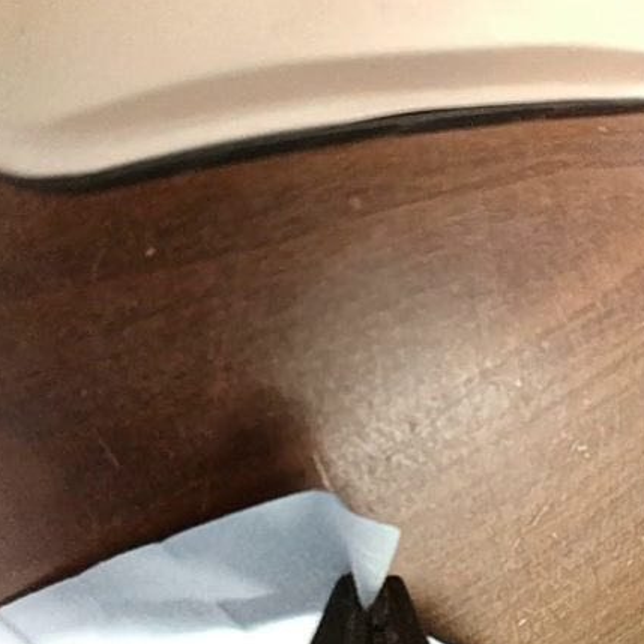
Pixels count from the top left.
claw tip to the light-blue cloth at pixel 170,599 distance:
4cm
